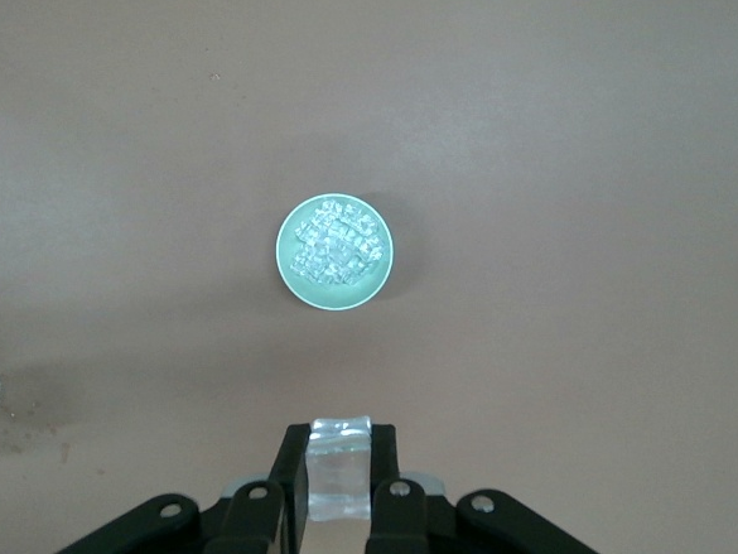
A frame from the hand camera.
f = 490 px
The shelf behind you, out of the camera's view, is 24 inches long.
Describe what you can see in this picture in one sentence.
My black gripper is holding a clear block above a plain greyish-brown surface, with a small pale green bowl of clear cube-like pieces further away.
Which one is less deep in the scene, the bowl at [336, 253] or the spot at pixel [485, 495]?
the spot at pixel [485, 495]
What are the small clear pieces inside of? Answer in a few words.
A pale green bowl
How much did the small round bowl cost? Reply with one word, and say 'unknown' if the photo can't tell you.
Unknown
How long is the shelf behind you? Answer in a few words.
24 inches
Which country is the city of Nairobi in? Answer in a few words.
Kenya
